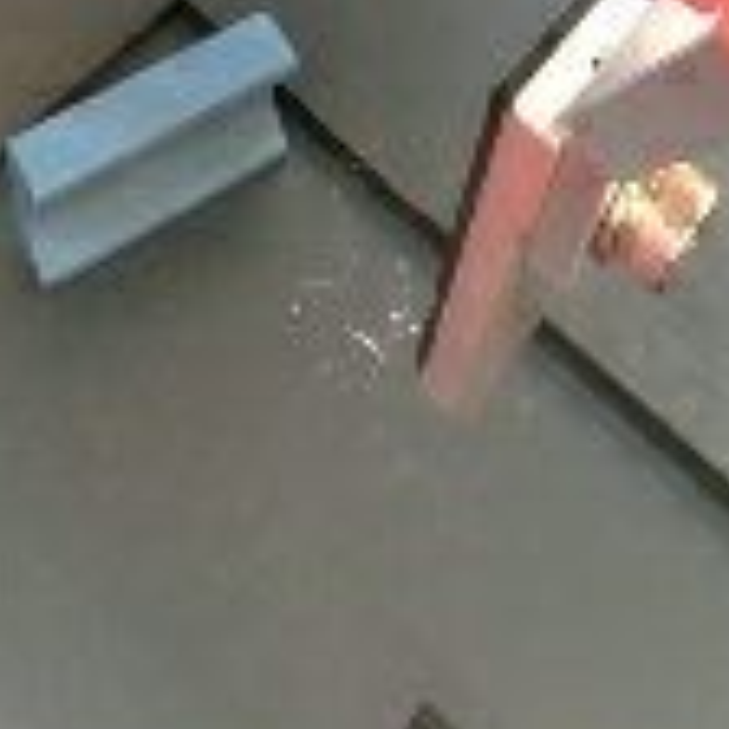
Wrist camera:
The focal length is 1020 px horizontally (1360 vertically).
**Depth of the surface at (x=504, y=172) from the viewer? Reply in plain English.**
The camera depth at the surface at (x=504, y=172) is 5 inches.

**Depth of the surface at (x=322, y=328) from the viewer? Reply in plain English.**
The camera depth at the surface at (x=322, y=328) is 14 inches.

**Depth of the surface at (x=159, y=400) from the viewer? Reply in plain English.**
The camera depth at the surface at (x=159, y=400) is 13 inches.

**Depth of the surface at (x=719, y=380) from the viewer? Reply in plain English.**
The camera depth at the surface at (x=719, y=380) is 13 inches.

**Depth of the surface at (x=452, y=81) from the viewer? Reply in plain English.**
The camera depth at the surface at (x=452, y=81) is 14 inches.

**Depth of the surface at (x=335, y=367) from the viewer? Reply in plain English.**
The camera depth at the surface at (x=335, y=367) is 14 inches.

**Depth reading at the surface at (x=432, y=263)? Reply in plain English.**
The camera's distance to the surface at (x=432, y=263) comes out to 15 inches.

**Find the distance between the surface at (x=322, y=328) and the surface at (x=159, y=400). Reply in plain English.**
The 3D distance between the surface at (x=322, y=328) and the surface at (x=159, y=400) comes to 2 inches.

